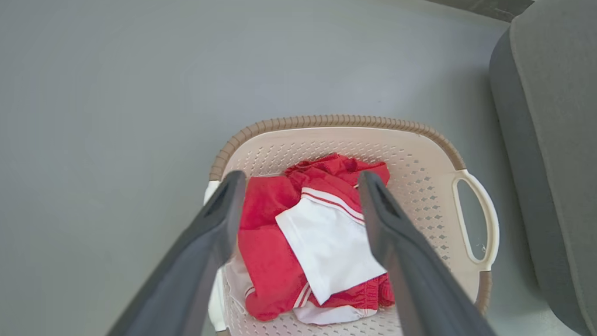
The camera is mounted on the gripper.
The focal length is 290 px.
the basket at (426, 179) vs the point at (268, 4) nearer camera ... The basket at (426, 179).
the clothes at (327, 237) range from camera ... 13.2 inches.
the seat at (590, 138) camera distance ... 14.3 inches.
